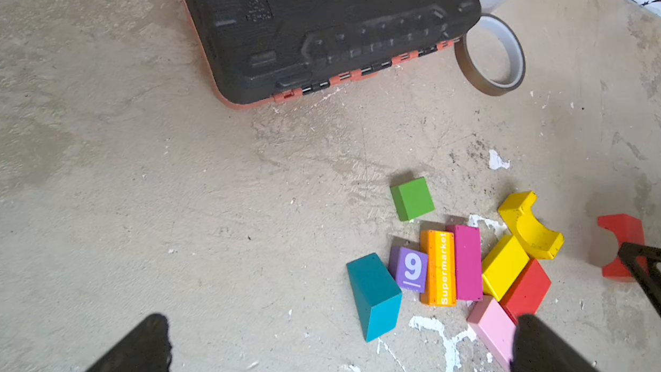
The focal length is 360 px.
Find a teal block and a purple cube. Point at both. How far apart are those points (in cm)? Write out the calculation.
Teal block: at (377, 291), depth ~ 27.9 cm
Purple cube: at (409, 262), depth ~ 30.2 cm
Gap across the image ~ 3.2 cm
Depth gap = 30.2 - 27.9 = 2.3 cm
Distance = sqrt(gap across the image**2 + depth gap**2) = sqrt(3.2**2 + 2.3**2) = 3.9 cm
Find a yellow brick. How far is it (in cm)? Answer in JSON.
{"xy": [437, 240], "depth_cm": 32.0}
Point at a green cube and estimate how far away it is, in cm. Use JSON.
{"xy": [413, 200], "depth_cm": 32.3}
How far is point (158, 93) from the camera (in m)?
0.275
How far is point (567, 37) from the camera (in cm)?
50.6
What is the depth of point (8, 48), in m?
0.244
